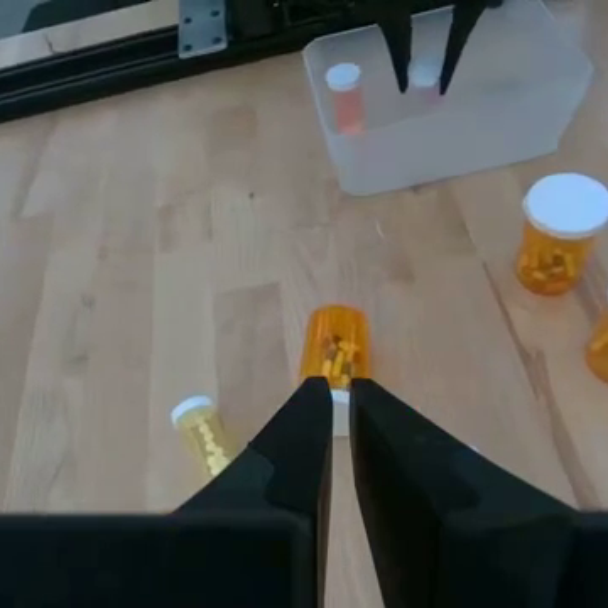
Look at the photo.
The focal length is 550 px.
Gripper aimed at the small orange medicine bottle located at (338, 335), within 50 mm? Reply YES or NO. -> NO
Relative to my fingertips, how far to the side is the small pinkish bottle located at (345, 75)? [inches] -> 1.1 in to the right
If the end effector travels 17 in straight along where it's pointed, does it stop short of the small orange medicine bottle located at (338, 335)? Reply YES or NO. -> NO
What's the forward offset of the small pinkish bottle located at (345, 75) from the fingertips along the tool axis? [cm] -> 34.7 cm
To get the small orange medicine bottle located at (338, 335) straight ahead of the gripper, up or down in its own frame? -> down
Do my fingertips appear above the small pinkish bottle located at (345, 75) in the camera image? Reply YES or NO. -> NO
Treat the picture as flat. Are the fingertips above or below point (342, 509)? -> above
